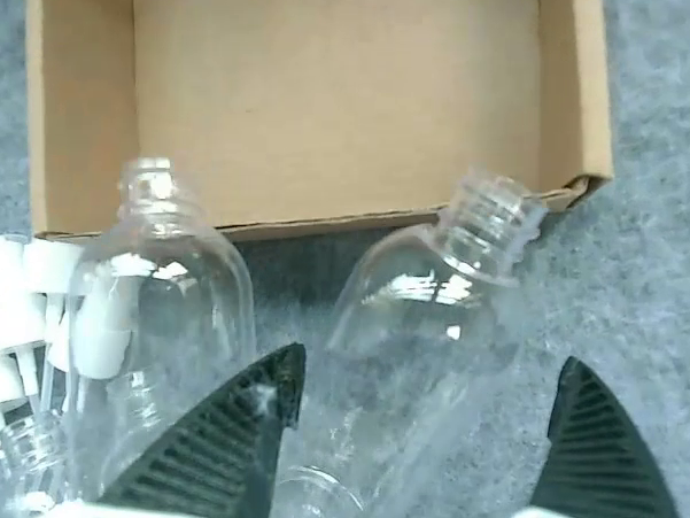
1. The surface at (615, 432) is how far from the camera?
Close to 92 millimeters.
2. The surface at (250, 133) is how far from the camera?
Close to 177 millimeters.
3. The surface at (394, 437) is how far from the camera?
Close to 157 millimeters.
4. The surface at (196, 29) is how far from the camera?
Close to 186 millimeters.
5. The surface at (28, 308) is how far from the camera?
Close to 183 millimeters.
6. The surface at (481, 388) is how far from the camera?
Close to 151 millimeters.
